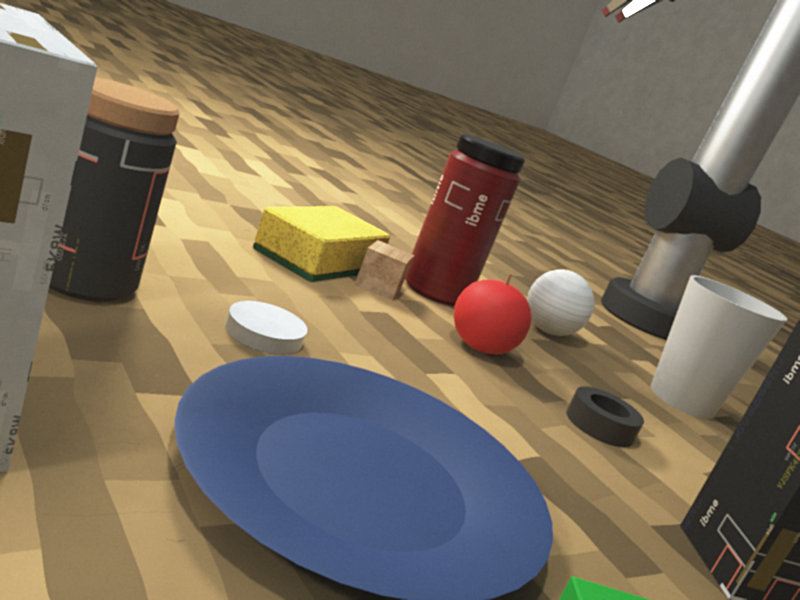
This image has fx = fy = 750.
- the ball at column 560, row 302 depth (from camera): 71 centimetres.
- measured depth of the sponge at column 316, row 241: 63 centimetres.
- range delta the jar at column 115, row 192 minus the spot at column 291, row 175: -56 centimetres.
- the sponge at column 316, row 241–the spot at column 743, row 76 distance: 53 centimetres.
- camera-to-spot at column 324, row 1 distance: 370 centimetres.
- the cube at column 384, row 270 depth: 67 centimetres.
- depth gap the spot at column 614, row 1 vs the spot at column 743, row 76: 40 centimetres.
